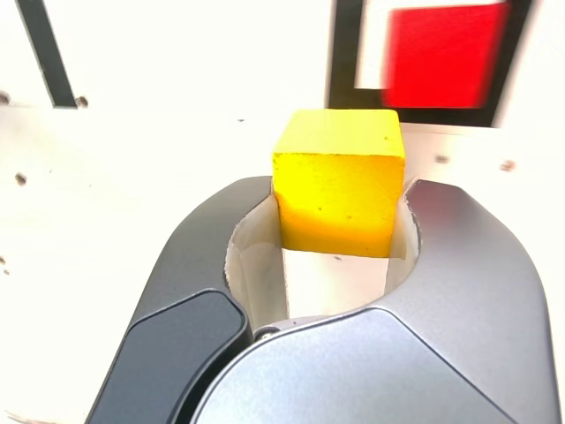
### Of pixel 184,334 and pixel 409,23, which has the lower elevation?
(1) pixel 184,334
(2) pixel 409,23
2

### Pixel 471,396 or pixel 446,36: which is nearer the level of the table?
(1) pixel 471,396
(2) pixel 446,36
2

